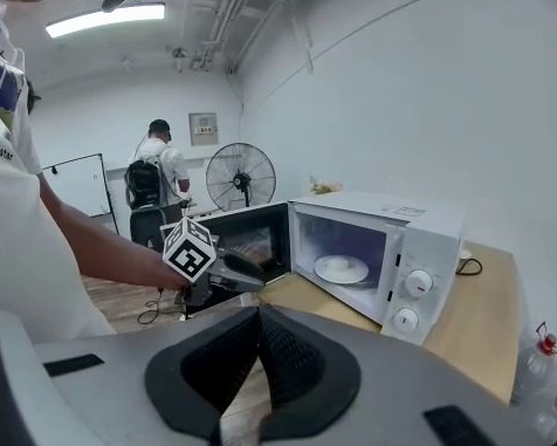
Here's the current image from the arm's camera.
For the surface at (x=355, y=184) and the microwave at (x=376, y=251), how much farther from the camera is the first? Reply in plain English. Estimated 0.69m.
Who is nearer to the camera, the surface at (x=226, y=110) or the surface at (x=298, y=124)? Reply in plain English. The surface at (x=298, y=124) is closest.
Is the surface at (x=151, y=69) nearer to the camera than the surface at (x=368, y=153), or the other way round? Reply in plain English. I'd say the surface at (x=368, y=153).
